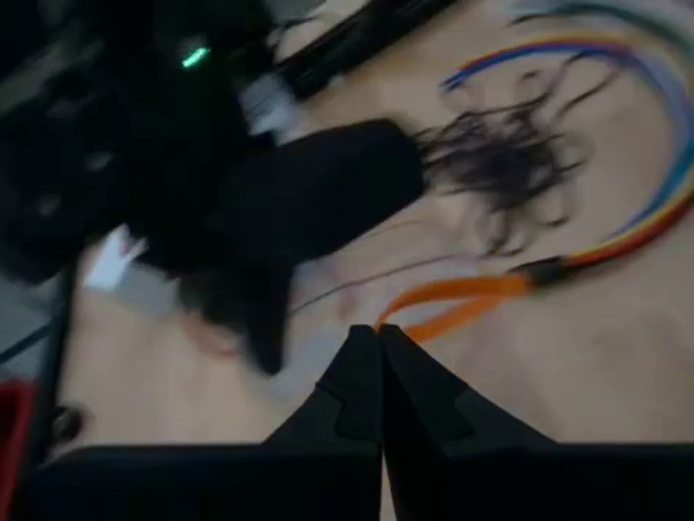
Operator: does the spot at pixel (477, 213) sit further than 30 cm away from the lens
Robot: Yes.
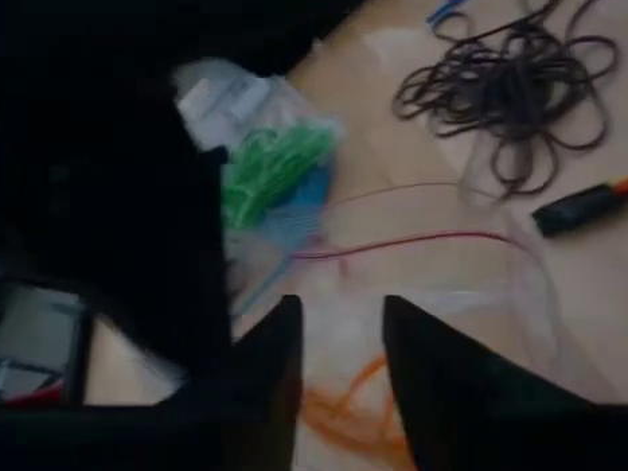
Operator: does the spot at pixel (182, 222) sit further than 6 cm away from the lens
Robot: Yes.
